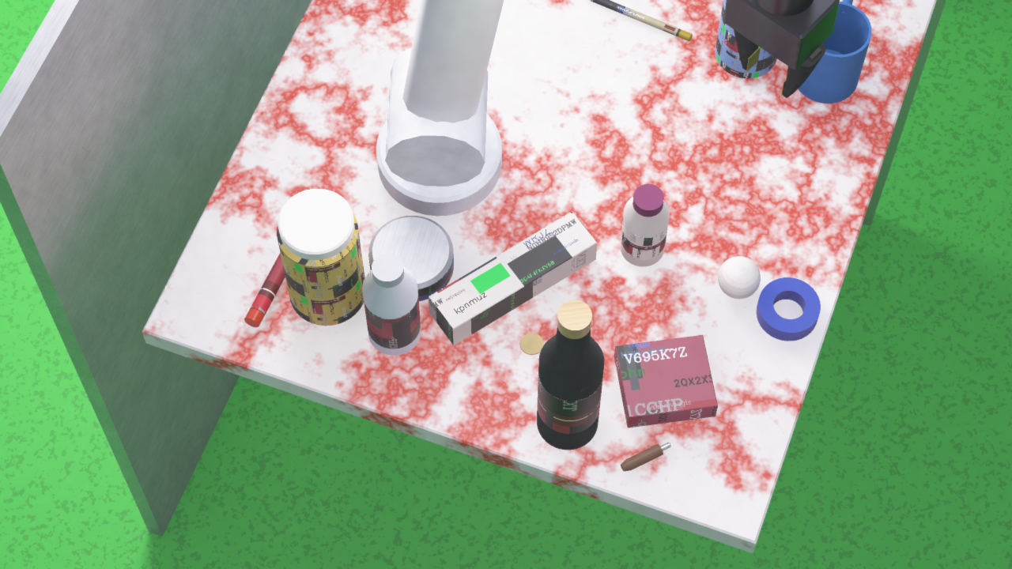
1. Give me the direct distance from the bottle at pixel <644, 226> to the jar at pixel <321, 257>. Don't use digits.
Thirty-two centimetres.
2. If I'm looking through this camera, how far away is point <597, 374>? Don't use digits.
One hundred eighty centimetres.
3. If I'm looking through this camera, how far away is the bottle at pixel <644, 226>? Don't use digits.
One hundred ninety-five centimetres.
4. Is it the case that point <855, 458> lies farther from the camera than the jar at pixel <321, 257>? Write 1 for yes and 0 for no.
1
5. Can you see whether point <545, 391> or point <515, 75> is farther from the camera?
Point <515, 75>.
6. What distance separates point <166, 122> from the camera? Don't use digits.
Two hundred nine centimetres.
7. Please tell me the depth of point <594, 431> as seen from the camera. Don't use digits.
One hundred ninety-two centimetres.
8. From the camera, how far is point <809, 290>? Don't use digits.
One hundred ninety-eight centimetres.
